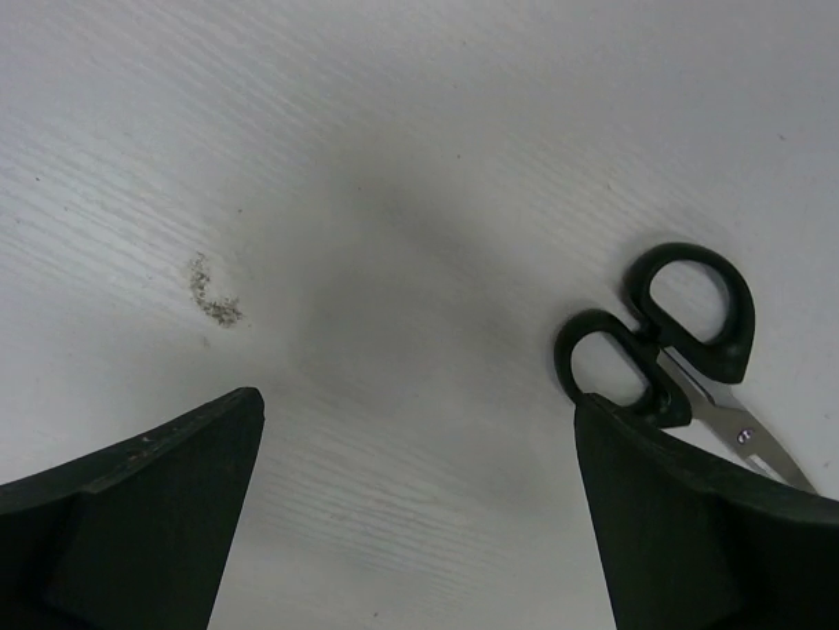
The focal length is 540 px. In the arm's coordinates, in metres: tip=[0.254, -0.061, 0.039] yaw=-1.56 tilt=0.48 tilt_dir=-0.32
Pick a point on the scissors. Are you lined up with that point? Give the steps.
Scissors: pixel (690, 372)
Spot straight below the gripper: (405, 360)
Gap right in the picture ≈ 0.096 m
Gap up in the picture ≈ -0.009 m
Picture right, in the arm's axes = (cos(yaw), sin(yaw)) = (cos(-1.56), sin(-1.56)) = (0.011, -1.000)
Picture up, in the arm's axes = (-sin(yaw), cos(yaw)) = (1.000, 0.011)
Move = gap right × picture right + gap up × picture up = 0.096 × (0.011, -1.000) + (-0.009) × (1.000, 0.011) = (-0.008, -0.096) m
New position = tip + move = (0.254, -0.061) + (-0.008, -0.096) = (0.246, -0.157) m
Distance to move = √((-0.008)² + (-0.096)²) = 0.096 m
Lined up (within 0.02 m)? 0.096 ≥ 0.02, so no
